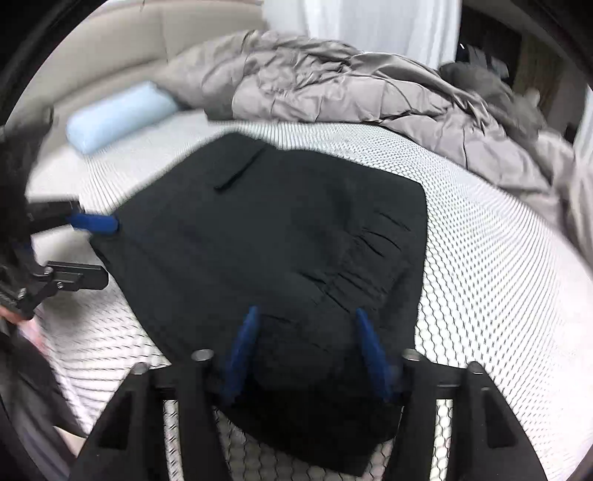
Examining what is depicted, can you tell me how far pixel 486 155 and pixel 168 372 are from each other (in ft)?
2.139

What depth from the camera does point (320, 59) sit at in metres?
0.579

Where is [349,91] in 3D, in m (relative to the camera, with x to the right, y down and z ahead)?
(0.123, -0.425, 0.483)

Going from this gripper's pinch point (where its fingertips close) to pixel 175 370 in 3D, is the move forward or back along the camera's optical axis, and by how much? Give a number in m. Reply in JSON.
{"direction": "back", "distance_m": 0.068}

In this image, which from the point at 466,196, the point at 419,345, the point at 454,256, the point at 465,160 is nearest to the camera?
the point at 419,345

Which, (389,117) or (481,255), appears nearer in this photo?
(481,255)

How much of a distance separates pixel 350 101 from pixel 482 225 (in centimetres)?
43.5

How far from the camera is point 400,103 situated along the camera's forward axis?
0.466 metres

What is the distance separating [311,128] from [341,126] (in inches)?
3.20

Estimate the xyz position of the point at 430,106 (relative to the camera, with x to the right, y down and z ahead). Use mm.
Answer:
(347, -397, 452)

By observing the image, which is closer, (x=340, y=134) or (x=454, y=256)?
(x=454, y=256)

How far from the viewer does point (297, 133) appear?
0.457 meters

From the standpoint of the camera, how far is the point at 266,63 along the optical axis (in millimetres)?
542

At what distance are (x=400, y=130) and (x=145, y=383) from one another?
0.646 m

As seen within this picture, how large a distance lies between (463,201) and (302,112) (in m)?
0.419

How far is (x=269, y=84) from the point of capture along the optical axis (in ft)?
1.672

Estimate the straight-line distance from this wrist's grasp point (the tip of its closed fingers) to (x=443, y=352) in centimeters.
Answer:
11.7

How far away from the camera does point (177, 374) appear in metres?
0.060

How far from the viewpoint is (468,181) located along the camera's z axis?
1.202 ft

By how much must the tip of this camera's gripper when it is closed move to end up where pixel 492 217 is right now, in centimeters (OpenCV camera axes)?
(32.0, -9.5, 15.4)

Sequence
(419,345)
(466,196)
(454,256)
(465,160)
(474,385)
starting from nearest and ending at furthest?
(474,385), (419,345), (454,256), (466,196), (465,160)

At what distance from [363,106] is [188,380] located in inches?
24.69

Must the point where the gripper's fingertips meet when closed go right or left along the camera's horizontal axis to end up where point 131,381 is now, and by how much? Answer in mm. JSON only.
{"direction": "left", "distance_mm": 57}

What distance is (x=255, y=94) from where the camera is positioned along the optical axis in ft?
1.605

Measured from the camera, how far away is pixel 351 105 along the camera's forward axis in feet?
1.592

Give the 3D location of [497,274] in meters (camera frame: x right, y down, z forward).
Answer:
(0.235, 0.027, 0.198)

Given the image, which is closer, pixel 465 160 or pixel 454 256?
pixel 454 256
